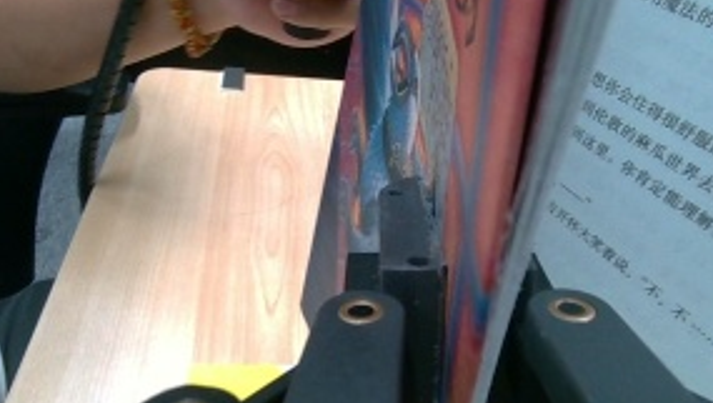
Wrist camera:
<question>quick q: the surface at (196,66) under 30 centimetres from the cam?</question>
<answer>Nope</answer>
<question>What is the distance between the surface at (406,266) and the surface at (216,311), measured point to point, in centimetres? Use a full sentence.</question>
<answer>Between the surface at (406,266) and the surface at (216,311), the distance is 27 centimetres.</answer>
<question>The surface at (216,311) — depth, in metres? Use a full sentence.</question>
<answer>The estimated depth of the surface at (216,311) from the camera is 0.33 metres.</answer>
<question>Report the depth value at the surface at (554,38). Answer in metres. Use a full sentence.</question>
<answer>The distance between the lens and the surface at (554,38) is 0.05 metres.</answer>
